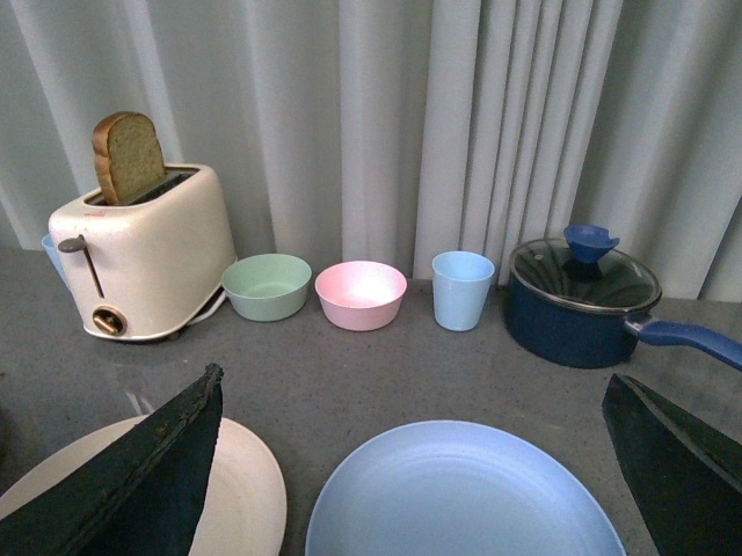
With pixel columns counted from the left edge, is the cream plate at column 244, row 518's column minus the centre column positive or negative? negative
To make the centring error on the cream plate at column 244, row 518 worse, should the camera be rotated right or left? right
